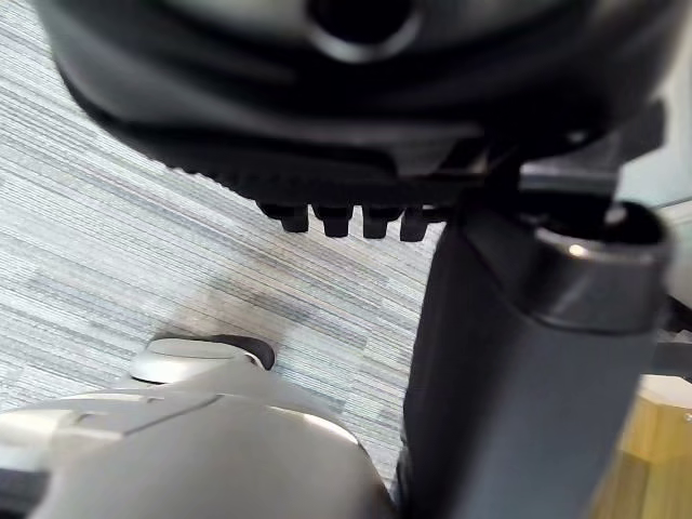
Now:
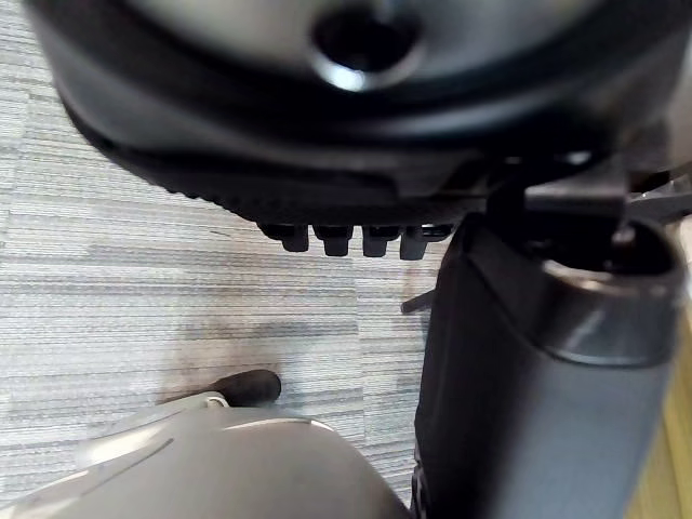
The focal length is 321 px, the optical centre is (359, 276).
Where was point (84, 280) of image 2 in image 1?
[148, 195]
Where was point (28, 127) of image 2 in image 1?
hidden
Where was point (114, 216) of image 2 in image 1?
hidden
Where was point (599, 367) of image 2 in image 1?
moved
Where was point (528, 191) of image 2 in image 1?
moved
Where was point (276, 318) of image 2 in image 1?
[295, 301]
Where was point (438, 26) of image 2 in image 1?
moved
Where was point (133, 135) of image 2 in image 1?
on the gripper
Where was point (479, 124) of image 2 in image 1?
moved
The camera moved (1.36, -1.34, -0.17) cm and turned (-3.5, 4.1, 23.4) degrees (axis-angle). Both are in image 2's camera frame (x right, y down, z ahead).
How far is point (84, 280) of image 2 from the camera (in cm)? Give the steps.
In image 1: (148, 195)
Lens distortion: small
With the camera's turn undone = (148, 195) rotated by (3.5, -4.1, -23.4) degrees = (91, 271)
Parallax in y = 271 − 280 = -9 px, too small to triangulate
Depth ≈ 47.5 cm
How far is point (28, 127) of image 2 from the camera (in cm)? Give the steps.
In image 1: hidden, so can't triangulate
Depth ≈ 48.3 cm
